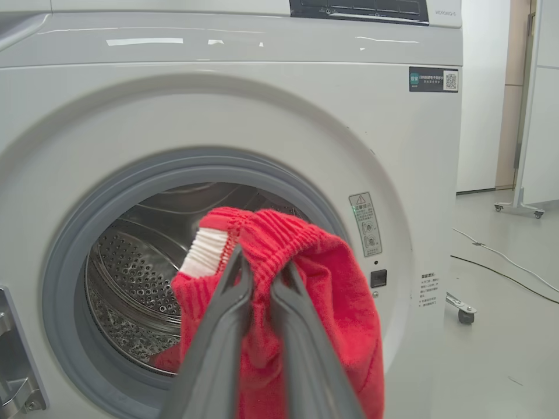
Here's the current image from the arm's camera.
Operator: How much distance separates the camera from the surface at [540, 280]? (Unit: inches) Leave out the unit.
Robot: 50.6
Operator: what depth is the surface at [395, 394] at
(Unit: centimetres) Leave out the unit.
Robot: 36.7
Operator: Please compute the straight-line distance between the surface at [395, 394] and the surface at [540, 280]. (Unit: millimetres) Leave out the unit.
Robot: 1382
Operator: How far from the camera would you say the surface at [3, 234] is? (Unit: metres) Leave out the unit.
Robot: 0.213
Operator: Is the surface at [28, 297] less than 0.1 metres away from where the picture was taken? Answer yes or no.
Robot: no
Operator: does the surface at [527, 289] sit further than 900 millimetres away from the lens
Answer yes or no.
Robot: yes
